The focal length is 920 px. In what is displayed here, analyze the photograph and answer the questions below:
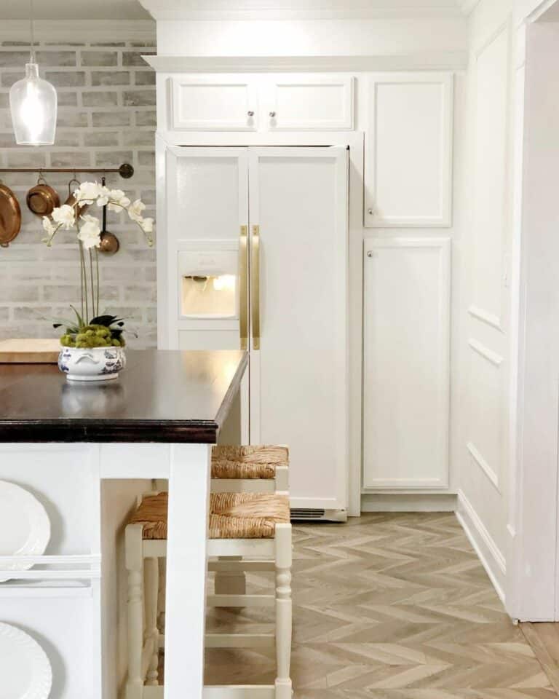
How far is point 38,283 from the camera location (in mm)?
5324

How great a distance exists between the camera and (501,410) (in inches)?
143

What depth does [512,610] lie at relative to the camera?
11.0 ft

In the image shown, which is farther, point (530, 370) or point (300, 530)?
point (300, 530)

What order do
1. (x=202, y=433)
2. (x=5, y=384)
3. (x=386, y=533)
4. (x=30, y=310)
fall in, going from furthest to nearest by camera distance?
(x=30, y=310) > (x=386, y=533) > (x=5, y=384) > (x=202, y=433)

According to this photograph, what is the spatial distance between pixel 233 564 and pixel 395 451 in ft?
5.35

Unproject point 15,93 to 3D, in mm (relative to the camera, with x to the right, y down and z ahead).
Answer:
(-862, -836, 3020)

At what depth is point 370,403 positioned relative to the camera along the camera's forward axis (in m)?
4.70

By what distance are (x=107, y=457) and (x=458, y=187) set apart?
2961 millimetres

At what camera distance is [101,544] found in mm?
2191

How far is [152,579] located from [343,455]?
181 cm

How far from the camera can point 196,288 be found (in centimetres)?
457

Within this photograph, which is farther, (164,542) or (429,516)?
(429,516)

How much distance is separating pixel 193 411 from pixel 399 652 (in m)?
1.41

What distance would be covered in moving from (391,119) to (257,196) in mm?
774

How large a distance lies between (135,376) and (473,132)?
2.33m

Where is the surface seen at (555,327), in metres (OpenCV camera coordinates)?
(0.98, -0.08, 3.27)

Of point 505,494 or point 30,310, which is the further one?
point 30,310

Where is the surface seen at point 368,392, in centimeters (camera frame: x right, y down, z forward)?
(45, 22, 470)

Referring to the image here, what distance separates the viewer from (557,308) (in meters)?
3.26

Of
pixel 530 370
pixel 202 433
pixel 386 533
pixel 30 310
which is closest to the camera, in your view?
pixel 202 433

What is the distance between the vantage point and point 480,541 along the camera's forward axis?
13.4 ft

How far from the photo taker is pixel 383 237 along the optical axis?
4641mm
